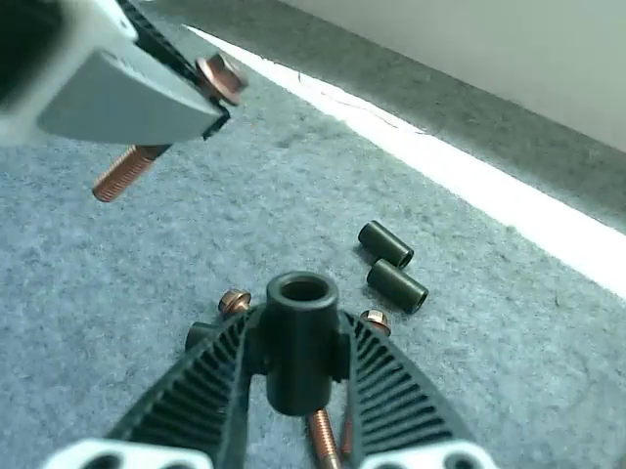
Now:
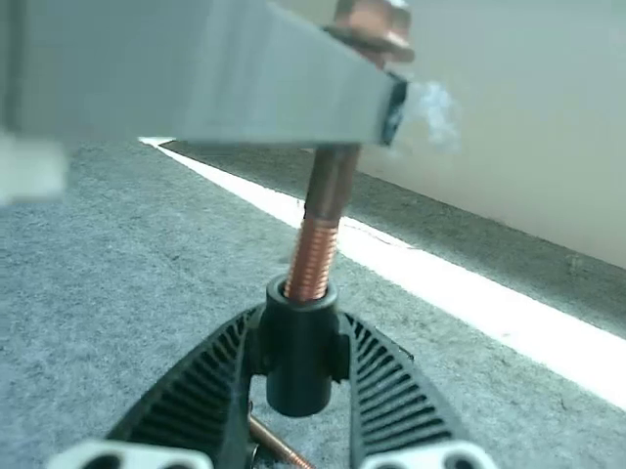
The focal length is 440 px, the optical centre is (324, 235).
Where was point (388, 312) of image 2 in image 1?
[391, 203]
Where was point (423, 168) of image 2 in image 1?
[440, 38]
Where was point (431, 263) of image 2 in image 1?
[440, 150]
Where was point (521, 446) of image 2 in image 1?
[510, 340]
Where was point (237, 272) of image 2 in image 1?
[233, 156]
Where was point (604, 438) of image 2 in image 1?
[594, 335]
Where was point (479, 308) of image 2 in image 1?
[485, 201]
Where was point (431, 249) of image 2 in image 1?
[441, 135]
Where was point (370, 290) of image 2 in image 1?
[373, 179]
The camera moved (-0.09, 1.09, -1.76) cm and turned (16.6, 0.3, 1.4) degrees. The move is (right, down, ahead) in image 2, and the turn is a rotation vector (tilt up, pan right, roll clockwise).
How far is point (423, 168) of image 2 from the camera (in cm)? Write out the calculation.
Same point in image 1: (440, 38)
Lens distortion: small
Without the rotation = (440, 38) rotated by (-16.6, -0.3, -1.4) degrees = (425, 175)
Disparity in y = 175 - 168 = 7 px, too small to triangulate
Estimated depth ≈ 53.3 cm
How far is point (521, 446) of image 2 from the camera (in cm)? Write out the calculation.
Same point in image 1: (510, 340)
Lens distortion: small
Without the rotation = (510, 340) rotated by (-16.6, -0.3, -1.4) degrees = (534, 483)
Disparity in y = 483 - 446 = 37 px
Pixels from centre = 483 - 235 = 248 px
Depth = (focal length * move down - pixels from centre * move ahead) / disparity = (440 * 1.09 - 248 * (-1.76)) / 37 = (479.6 - (-436.48)) / 37 = 916.08 / 37 = 24.8 cm
